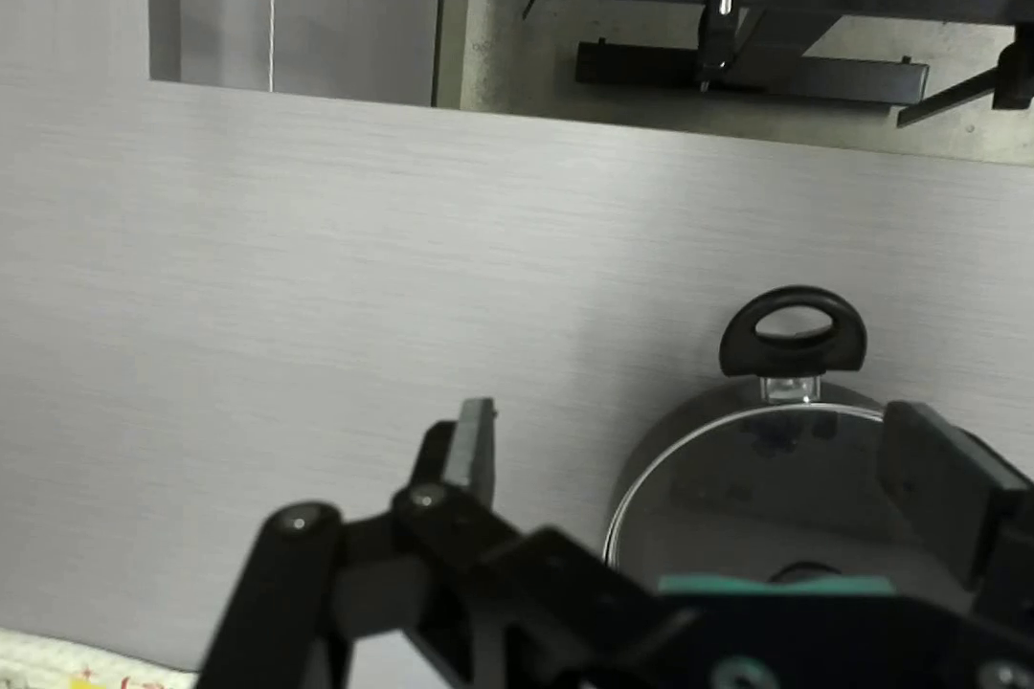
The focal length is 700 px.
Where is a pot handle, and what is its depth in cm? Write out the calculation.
Position in the image: (803, 355)
Opposite edges: (725, 331), (865, 331)
Span in the image = 865 - 725 = 140 px
Physical span ~ 8.2 cm
Depth = focal length * physical span / span in the image = 700 * 8.2 / 140 = 41.0 cm
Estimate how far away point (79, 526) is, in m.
0.66
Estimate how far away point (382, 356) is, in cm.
57.2
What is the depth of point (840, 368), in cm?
43.1
